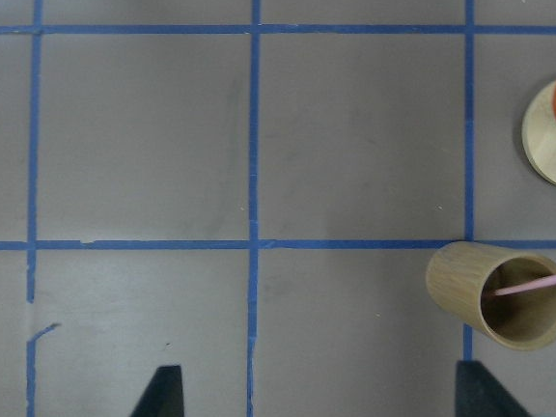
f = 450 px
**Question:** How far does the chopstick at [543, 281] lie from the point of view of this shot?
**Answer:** 37.8 cm from the camera.

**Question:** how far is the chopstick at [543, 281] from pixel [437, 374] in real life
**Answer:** 17.6 cm

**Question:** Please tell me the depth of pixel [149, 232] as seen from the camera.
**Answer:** The camera is 49.9 cm from pixel [149, 232].

